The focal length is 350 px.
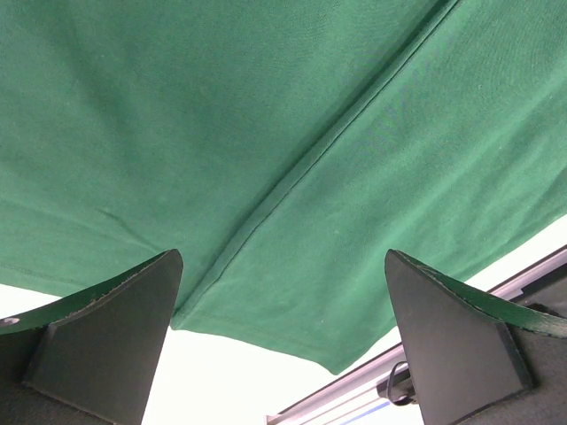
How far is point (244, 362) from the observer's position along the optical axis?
349mm

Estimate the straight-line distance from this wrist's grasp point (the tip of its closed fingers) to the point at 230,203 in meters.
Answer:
0.067

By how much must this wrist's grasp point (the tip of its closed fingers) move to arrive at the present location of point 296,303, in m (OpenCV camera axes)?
(0.009, 0.050, 0.124)

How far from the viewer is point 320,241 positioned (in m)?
0.225

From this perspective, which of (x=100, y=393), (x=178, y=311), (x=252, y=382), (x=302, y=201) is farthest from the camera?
(x=252, y=382)

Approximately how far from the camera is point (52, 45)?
0.139 metres

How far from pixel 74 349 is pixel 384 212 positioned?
17.2 cm

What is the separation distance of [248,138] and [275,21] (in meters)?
0.055

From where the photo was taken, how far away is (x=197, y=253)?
231 millimetres

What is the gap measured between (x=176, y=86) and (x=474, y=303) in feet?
0.465

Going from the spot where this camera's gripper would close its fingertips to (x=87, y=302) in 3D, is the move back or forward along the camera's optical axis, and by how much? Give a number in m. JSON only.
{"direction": "back", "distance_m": 0.060}

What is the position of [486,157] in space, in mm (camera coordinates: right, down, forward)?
(109, -33, 188)

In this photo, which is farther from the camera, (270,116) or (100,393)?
(270,116)

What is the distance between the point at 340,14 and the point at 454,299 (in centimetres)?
11.4

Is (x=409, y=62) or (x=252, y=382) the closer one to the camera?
(x=409, y=62)

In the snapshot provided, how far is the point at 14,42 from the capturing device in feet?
0.452

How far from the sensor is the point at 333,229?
218 mm

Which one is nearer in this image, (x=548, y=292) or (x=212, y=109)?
(x=212, y=109)

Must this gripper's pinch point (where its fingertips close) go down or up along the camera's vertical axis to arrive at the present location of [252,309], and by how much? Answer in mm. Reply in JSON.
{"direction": "down", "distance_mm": 56}

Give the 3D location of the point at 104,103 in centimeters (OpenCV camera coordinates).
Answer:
(-8.3, -5.2, 15.7)

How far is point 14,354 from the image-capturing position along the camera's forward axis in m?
0.060

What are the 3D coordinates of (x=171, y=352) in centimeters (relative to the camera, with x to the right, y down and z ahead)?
(-10.9, 12.8, 32.7)

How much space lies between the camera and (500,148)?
0.183 m

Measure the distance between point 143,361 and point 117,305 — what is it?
0.029m

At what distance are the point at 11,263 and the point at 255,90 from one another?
199 millimetres

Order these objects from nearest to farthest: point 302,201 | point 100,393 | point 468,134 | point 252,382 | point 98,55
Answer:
point 100,393
point 98,55
point 468,134
point 302,201
point 252,382

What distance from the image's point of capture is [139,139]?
0.171m
